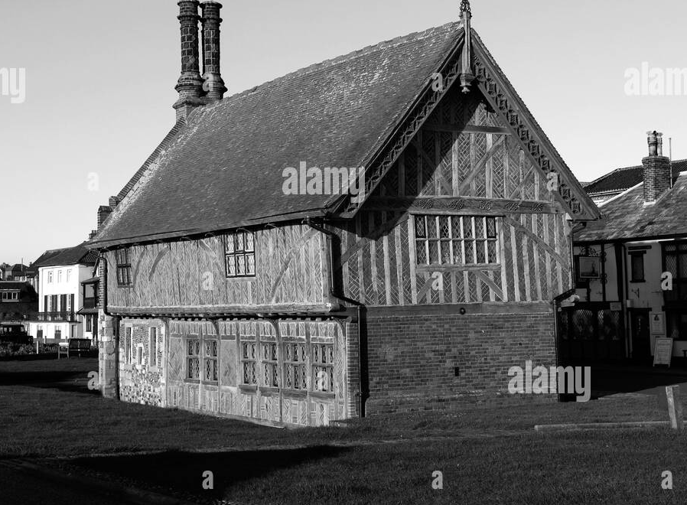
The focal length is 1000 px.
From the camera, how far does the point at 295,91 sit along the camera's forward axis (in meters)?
29.9

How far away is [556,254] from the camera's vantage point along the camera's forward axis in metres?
25.7

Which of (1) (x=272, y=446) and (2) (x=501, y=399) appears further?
(2) (x=501, y=399)

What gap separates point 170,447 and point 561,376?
1081cm

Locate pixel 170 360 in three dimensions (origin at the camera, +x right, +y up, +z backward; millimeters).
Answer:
(-5239, -3246, -30141)

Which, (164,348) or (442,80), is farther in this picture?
(164,348)

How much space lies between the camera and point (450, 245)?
24175mm

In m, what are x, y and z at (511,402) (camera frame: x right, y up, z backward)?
(4.10, -3.64, -24.54)

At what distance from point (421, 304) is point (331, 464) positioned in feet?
27.5

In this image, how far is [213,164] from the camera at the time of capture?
98.9 ft

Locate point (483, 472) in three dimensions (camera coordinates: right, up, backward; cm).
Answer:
(202, -318, -1458)

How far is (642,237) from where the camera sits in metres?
43.3

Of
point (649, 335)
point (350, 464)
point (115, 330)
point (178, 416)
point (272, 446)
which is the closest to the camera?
point (350, 464)

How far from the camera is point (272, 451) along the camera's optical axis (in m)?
18.0

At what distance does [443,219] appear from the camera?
24086mm

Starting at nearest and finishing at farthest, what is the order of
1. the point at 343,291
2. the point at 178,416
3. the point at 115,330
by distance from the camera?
the point at 343,291 < the point at 178,416 < the point at 115,330

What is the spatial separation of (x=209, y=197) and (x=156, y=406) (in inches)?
277

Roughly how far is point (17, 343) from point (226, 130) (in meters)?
37.6

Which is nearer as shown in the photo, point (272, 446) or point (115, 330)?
point (272, 446)

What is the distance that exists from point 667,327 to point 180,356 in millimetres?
22810

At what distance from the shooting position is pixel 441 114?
2409cm

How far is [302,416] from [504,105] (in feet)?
29.8

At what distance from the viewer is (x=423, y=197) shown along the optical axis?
78.2 feet
